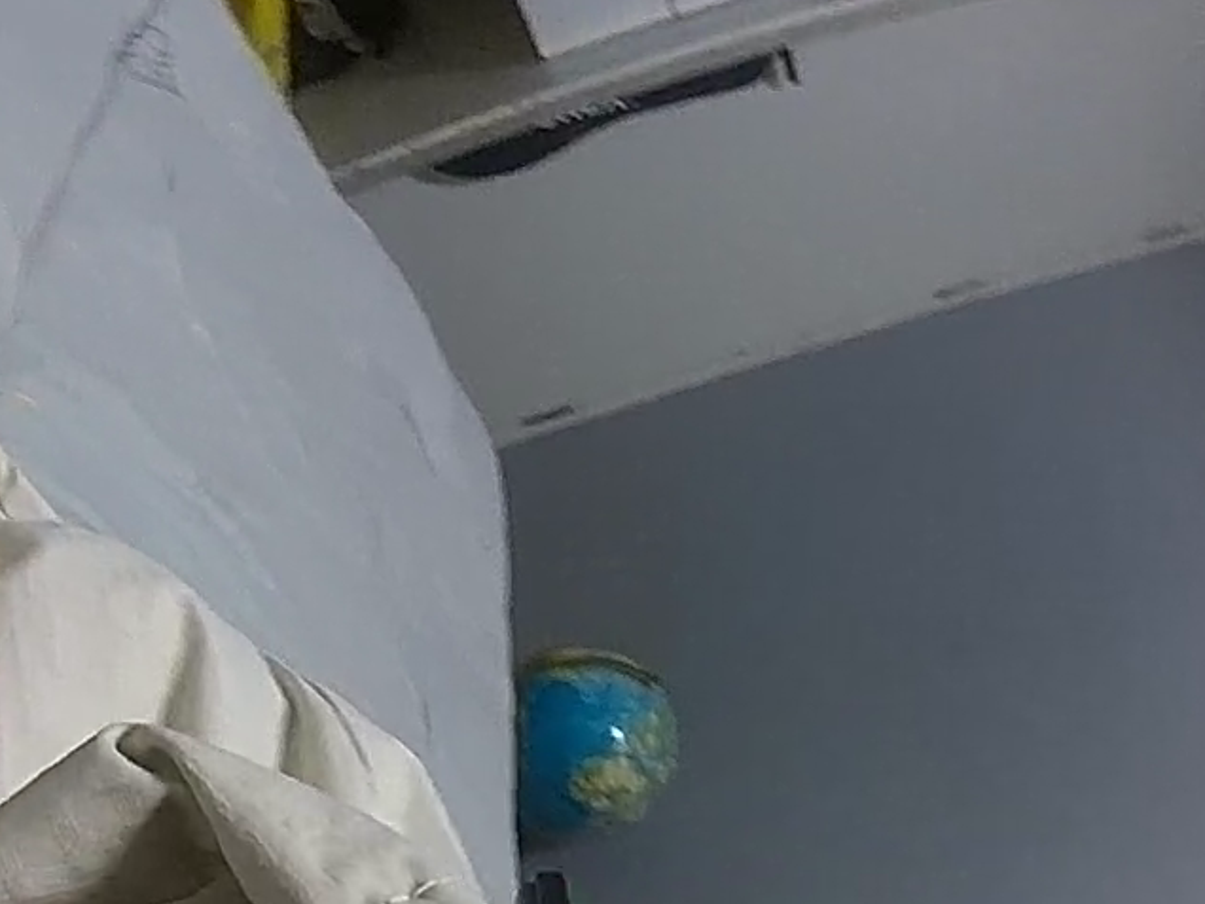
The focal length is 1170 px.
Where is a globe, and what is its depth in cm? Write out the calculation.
Pixel: (593, 740)
Opposite edges: (596, 650), (600, 832)
Span in pixels = sqrt((600 - 596)**2 + (832 - 650)**2) = 182 px
True span ~ 28.3 cm
Distance from the camera = focal length * true span / span in pixels = 1170 * 28.3 / 182 = 181.9 cm
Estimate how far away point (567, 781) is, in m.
1.690
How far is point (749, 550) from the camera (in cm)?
219.9
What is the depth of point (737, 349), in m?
2.445
